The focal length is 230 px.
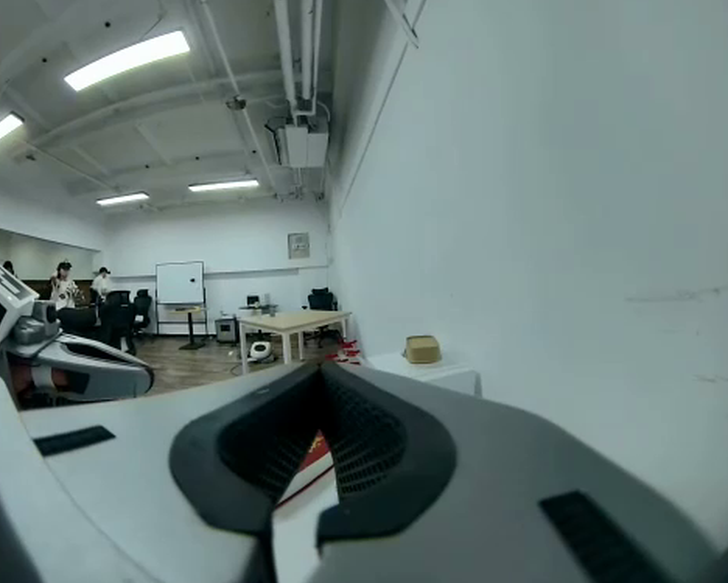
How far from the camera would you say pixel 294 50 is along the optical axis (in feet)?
4.919

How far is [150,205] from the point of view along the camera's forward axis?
3.806 metres

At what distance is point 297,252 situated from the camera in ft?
15.977

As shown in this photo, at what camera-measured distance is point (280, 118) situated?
2.138 m

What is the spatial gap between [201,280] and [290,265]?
1.992 metres

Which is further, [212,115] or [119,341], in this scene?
[212,115]

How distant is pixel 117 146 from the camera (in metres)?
2.058

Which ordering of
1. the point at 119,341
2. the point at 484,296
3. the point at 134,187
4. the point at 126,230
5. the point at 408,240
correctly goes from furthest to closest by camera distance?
1. the point at 126,230
2. the point at 134,187
3. the point at 119,341
4. the point at 408,240
5. the point at 484,296

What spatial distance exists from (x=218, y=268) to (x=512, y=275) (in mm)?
5276

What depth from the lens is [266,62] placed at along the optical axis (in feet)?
5.559

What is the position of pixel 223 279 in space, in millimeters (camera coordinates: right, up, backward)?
(-3010, 180, -4540)

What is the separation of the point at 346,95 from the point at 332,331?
13.469ft

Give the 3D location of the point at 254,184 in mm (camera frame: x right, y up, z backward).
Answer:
(-1804, 1748, -3347)

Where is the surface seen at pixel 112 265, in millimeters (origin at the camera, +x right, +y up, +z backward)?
(-6063, 330, -3854)

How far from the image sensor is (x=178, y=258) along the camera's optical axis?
426.6 cm

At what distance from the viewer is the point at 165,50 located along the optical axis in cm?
72.9

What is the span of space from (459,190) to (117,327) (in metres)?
3.147

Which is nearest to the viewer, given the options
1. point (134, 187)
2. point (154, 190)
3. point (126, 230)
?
point (134, 187)

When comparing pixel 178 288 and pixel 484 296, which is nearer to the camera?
pixel 484 296

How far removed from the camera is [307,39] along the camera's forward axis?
998 mm

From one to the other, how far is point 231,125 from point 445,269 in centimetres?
348.7

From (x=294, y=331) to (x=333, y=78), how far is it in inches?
112.17

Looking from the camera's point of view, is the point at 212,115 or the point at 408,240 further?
the point at 212,115
